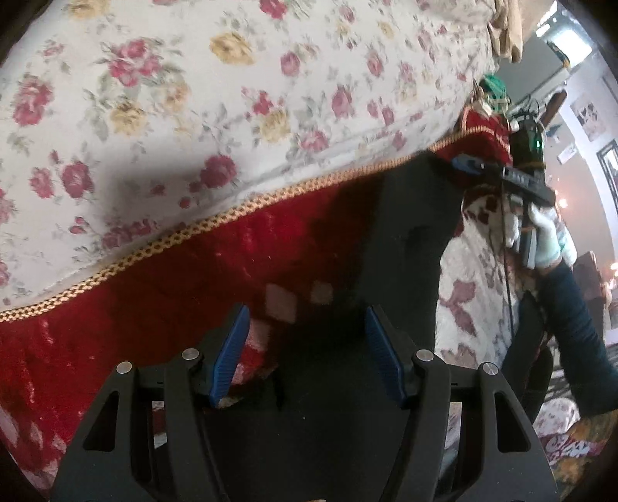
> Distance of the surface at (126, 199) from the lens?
approximately 105 millimetres
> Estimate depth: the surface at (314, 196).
approximately 201 millimetres
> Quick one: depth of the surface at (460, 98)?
approximately 293 millimetres
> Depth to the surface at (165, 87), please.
approximately 84 millimetres
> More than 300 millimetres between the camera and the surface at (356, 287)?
no
